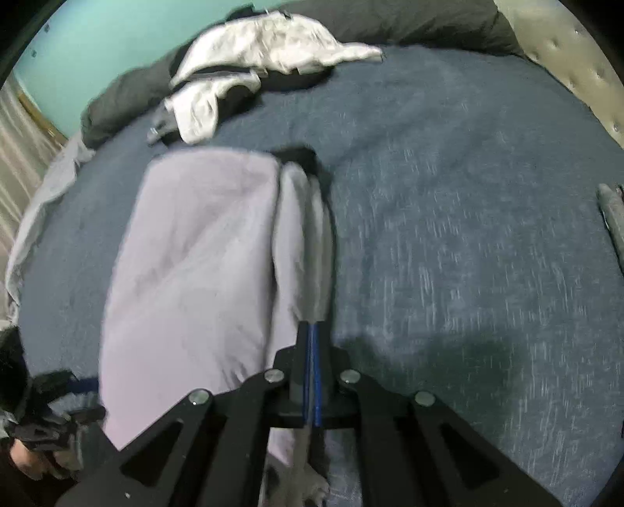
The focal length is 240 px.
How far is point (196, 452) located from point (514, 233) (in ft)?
0.80

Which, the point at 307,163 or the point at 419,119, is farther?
the point at 419,119

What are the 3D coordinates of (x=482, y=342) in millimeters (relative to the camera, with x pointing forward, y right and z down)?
(128, 117, 51)

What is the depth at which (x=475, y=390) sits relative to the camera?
0.381ft

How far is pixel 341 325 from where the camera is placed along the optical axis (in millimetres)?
162

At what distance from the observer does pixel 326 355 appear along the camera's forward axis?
90 mm

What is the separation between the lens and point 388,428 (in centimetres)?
5.2

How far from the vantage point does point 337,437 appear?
0.417ft

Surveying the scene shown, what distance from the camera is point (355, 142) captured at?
242 mm

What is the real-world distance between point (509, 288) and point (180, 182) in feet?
1.01

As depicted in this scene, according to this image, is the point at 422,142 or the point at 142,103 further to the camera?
the point at 142,103

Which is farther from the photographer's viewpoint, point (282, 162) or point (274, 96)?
point (274, 96)

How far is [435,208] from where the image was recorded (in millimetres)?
182

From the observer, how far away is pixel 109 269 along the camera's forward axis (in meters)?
0.27

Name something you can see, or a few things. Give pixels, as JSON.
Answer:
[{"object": "garment", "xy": [195, 272]}]

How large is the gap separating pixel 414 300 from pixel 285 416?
12.5cm

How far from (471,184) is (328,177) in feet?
0.47

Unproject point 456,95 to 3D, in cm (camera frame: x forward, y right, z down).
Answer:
(25.5, 23.1, -27.7)
